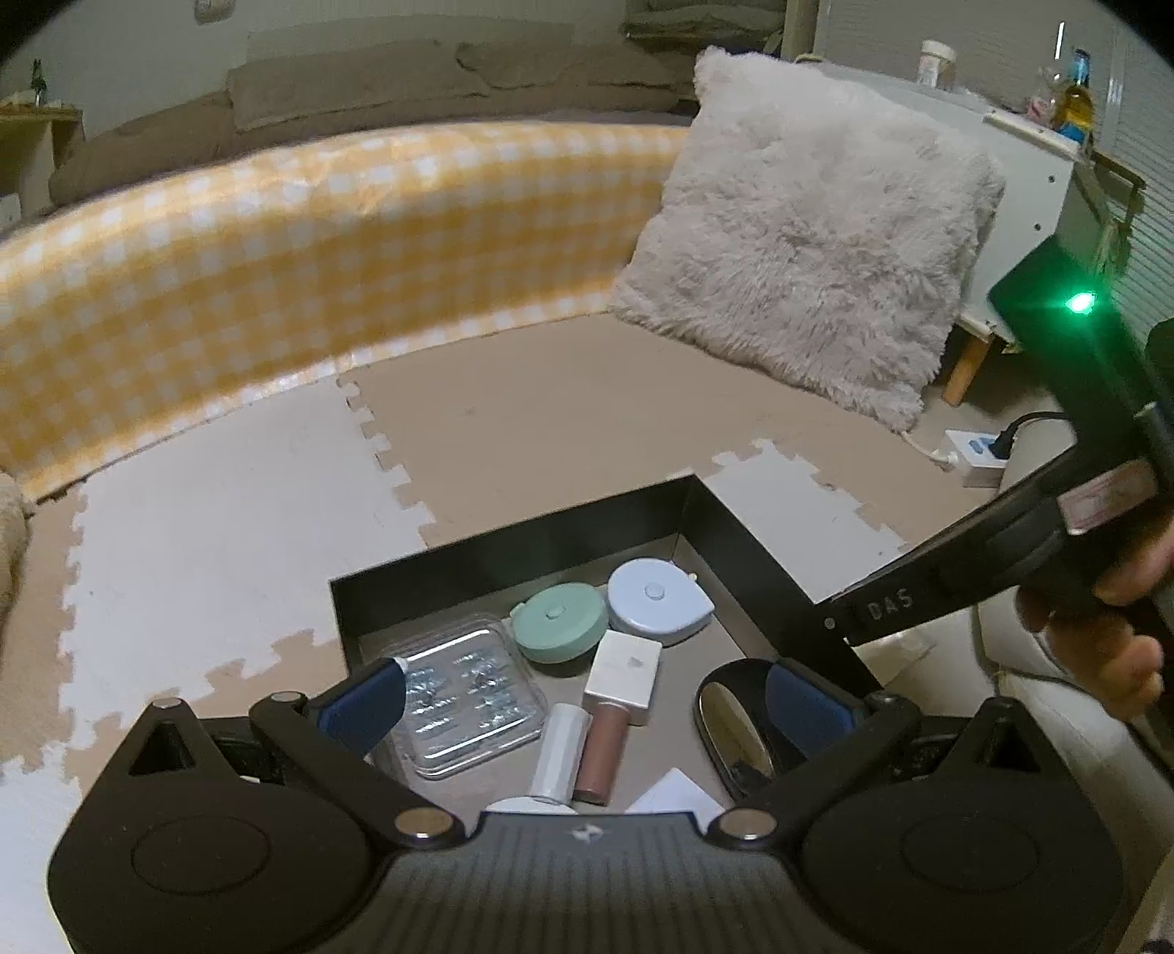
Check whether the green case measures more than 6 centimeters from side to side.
No

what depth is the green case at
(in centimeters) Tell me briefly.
I'd estimate 27.3 centimeters.

